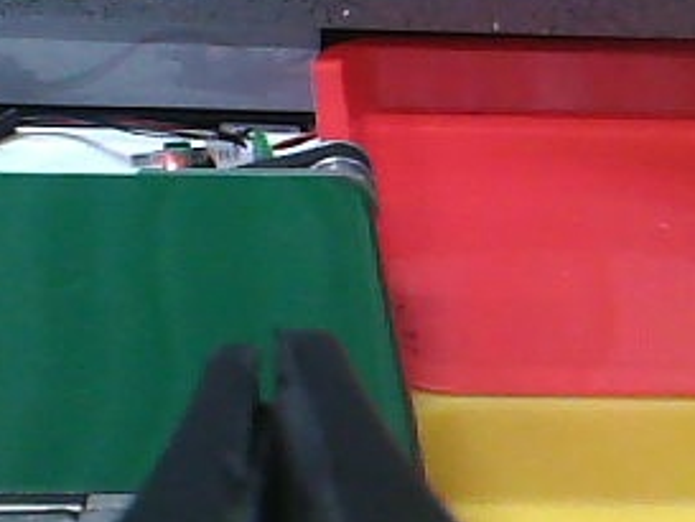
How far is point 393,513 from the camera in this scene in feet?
0.28

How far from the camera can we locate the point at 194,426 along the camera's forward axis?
99mm

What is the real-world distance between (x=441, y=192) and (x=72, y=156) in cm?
17.0

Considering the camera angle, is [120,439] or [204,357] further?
[204,357]

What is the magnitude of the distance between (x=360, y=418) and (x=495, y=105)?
509mm

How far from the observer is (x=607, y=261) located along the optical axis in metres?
0.51

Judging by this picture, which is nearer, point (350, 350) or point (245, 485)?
point (245, 485)

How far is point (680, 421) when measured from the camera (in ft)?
1.27

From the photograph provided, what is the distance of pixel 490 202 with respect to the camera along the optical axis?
540 millimetres

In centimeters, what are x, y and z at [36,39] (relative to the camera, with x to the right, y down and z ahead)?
(-14.6, -10.4, 57.6)

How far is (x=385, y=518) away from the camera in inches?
3.40

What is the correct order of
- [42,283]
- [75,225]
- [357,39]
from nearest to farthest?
1. [42,283]
2. [75,225]
3. [357,39]

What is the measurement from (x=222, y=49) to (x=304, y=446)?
0.51 m

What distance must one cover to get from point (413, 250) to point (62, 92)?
20.5 cm

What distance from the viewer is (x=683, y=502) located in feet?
1.29

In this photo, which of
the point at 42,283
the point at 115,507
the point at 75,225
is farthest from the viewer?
the point at 75,225

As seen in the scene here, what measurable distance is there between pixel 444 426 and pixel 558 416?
34 mm

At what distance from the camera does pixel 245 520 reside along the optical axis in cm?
8.7

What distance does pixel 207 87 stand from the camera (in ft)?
1.97

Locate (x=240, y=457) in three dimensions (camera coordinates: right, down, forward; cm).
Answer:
(-0.8, 1.4, 9.4)

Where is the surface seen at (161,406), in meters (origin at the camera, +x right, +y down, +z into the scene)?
(-0.046, 0.035, 0.311)

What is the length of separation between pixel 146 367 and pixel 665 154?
1.099ft

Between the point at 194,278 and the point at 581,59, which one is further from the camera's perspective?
the point at 581,59
